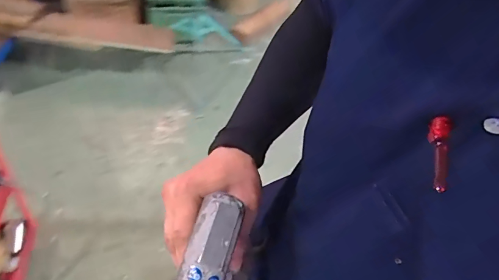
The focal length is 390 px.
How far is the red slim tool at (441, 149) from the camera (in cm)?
20.7
